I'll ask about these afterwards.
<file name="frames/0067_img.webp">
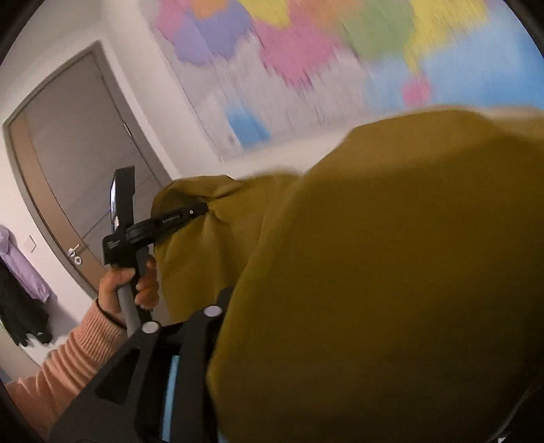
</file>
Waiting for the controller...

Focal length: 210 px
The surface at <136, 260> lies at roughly 8 inches from the camera.
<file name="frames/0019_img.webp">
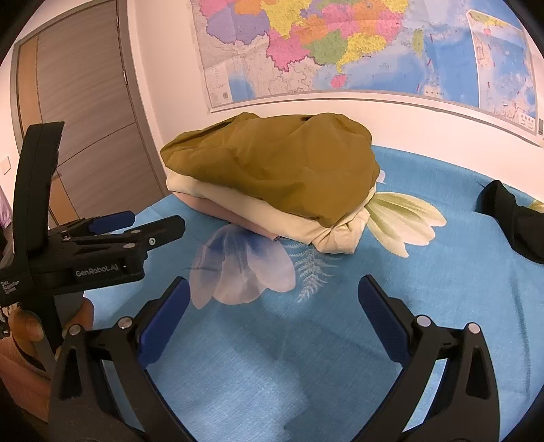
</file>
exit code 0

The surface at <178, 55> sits 23 inches from the camera.
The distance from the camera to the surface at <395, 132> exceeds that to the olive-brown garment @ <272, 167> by 4 inches.
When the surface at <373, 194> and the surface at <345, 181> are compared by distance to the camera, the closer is the surface at <345, 181>.
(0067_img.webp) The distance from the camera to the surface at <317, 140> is 11 inches.
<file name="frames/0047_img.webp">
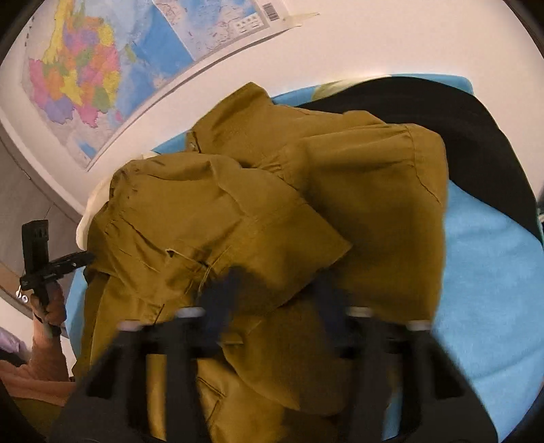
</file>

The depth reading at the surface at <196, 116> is 14 inches.
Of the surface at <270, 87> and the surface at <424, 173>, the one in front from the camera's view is the surface at <424, 173>.
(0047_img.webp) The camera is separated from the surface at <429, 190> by 5 inches.
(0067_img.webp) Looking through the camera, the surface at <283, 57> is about 8 inches away.
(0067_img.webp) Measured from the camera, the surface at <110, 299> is 8 inches away.
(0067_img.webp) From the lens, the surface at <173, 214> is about 10 inches away.
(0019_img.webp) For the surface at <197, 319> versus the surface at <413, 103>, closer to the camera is the surface at <197, 319>.
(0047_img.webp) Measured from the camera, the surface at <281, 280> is 5 inches away.
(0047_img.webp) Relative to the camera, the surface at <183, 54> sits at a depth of 10 inches.
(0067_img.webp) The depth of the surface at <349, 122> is 9 inches.
